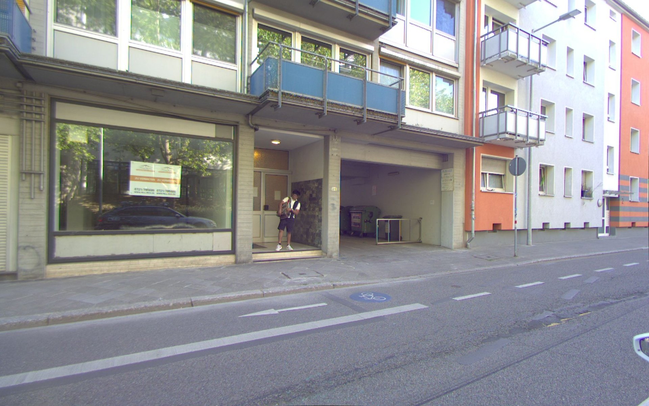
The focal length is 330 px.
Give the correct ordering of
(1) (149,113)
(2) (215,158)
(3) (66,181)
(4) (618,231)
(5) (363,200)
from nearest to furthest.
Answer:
(1) (149,113), (2) (215,158), (3) (66,181), (5) (363,200), (4) (618,231)

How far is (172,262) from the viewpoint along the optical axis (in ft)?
24.6

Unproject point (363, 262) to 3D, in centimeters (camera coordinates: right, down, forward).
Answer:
(98, 144, 879)

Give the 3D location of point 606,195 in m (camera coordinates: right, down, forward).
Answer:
(16.05, -0.58, 19.13)

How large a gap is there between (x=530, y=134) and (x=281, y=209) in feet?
32.2

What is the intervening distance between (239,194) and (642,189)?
25.2m

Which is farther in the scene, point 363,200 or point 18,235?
point 363,200

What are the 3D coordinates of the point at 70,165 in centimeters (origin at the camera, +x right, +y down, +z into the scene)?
(-822, -123, 1066)

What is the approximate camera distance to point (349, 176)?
693 inches

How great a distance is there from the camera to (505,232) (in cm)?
1380

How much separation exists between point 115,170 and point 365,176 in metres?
12.8

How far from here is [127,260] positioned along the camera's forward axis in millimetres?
7060

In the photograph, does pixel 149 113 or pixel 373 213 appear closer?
pixel 149 113

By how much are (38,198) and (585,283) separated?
11.0 meters

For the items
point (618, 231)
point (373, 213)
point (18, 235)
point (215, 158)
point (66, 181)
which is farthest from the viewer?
point (618, 231)

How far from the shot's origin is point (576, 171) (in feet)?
53.8

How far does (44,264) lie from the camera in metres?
6.36

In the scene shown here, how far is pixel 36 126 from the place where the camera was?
20.5ft

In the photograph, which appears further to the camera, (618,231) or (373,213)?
(618,231)

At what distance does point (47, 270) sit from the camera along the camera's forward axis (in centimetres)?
635

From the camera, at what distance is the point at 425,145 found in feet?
37.5

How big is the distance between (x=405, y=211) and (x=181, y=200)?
448 inches

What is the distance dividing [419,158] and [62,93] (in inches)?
401
